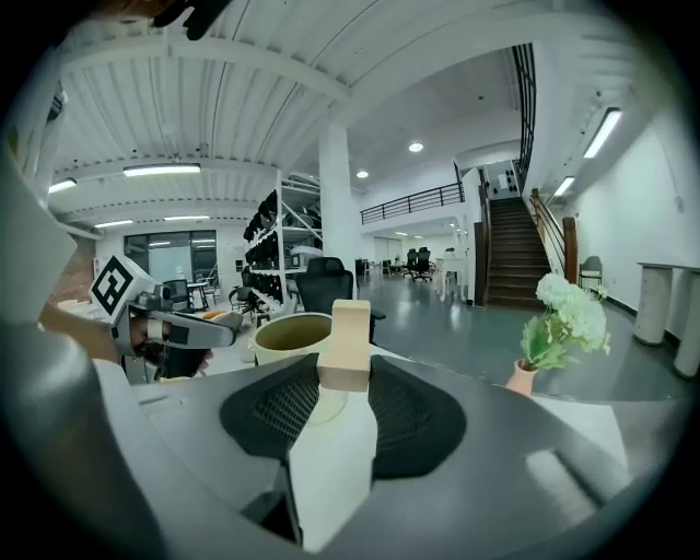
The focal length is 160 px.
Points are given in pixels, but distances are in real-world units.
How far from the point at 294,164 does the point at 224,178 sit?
1507mm

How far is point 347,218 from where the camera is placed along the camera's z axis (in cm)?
159.2

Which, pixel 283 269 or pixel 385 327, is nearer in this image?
pixel 283 269

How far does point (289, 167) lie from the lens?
228.0 centimetres

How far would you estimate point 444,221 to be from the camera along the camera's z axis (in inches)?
200.10

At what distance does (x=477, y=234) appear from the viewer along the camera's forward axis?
6.722 feet

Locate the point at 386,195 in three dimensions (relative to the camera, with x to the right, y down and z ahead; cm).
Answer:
(158.6, -323.7, 628.9)

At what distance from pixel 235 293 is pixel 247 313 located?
590 mm

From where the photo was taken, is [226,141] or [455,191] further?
[455,191]

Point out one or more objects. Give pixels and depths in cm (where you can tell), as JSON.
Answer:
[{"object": "wooden toy block", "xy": [350, 341], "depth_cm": 11.0}, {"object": "staircase", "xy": [523, 251]}, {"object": "railed gallery", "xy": [411, 202], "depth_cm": 577.2}, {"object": "white ceiling", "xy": [218, 100]}]

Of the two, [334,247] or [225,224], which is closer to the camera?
[334,247]

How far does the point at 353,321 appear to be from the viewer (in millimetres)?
116

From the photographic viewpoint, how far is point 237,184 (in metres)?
2.803

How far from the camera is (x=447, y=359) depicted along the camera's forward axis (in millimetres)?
1163

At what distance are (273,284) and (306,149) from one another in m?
1.973

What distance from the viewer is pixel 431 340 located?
1.489 metres

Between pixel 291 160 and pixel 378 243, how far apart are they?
479.1 cm

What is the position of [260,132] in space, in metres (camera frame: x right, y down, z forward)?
(-1.119, -1.825, 1.592)
